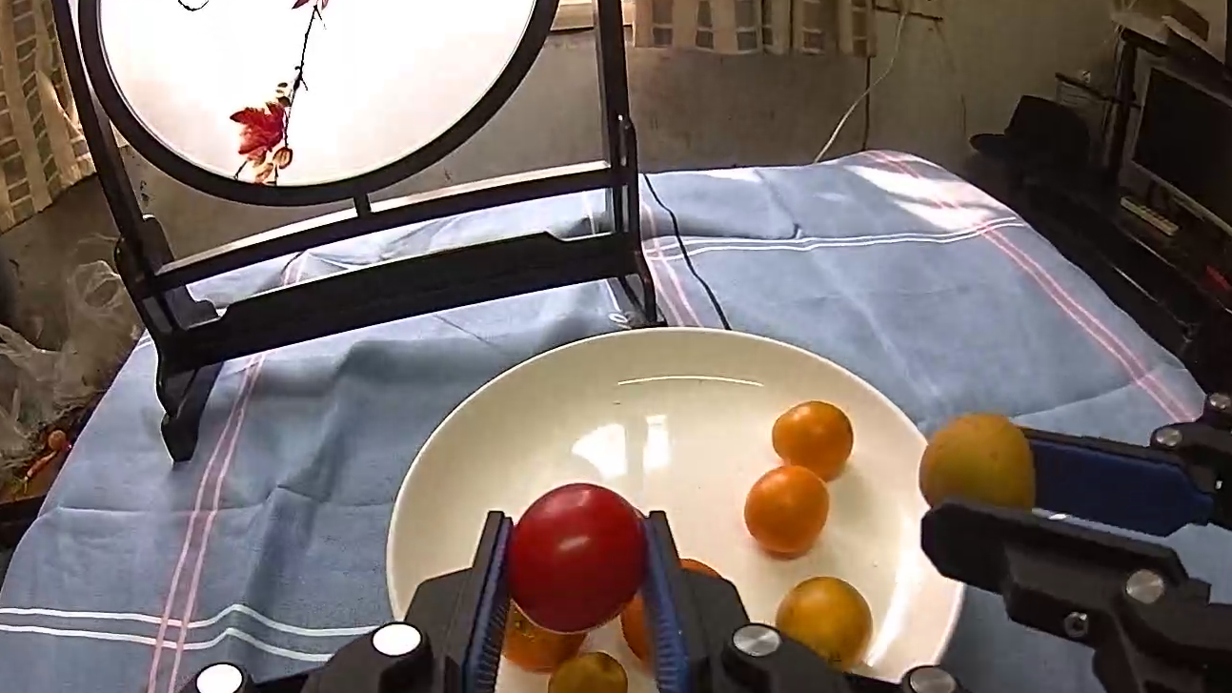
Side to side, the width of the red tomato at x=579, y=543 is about 0.026 m.
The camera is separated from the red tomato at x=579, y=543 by 0.104 m.
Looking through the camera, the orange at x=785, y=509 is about 0.229 m away.
